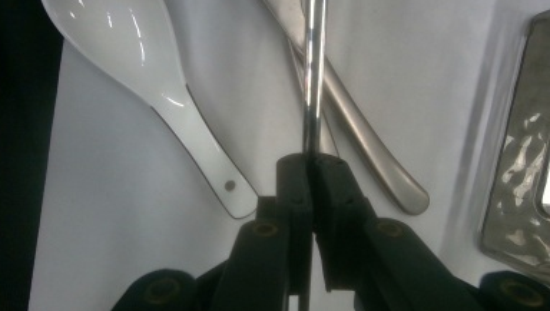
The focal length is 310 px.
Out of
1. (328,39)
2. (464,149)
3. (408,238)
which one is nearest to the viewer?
(408,238)

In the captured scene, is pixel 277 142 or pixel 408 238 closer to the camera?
pixel 408 238

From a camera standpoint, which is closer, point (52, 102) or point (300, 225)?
point (300, 225)

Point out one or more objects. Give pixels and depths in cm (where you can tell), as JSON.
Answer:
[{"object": "thin metal chopstick", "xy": [311, 65]}, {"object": "white ceramic spoon", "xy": [141, 72], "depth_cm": 13.7}]

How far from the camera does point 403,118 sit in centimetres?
17.4

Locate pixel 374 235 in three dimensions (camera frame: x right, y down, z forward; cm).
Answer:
(2.1, 1.7, 6.5)

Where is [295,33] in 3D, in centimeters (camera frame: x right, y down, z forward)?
(1.0, -5.8, 14.9)

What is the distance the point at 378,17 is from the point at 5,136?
0.19 m

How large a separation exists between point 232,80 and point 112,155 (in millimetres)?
68

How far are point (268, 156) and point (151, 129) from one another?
0.06 meters

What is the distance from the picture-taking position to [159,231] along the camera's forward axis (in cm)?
15.7

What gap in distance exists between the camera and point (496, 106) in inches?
7.28

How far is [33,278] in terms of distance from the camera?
0.15 m

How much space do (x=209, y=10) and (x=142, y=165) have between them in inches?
3.21

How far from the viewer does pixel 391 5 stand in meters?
0.17

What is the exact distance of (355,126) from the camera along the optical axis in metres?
0.16

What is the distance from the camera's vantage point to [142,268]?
0.515 feet

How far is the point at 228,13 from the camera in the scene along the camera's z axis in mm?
152
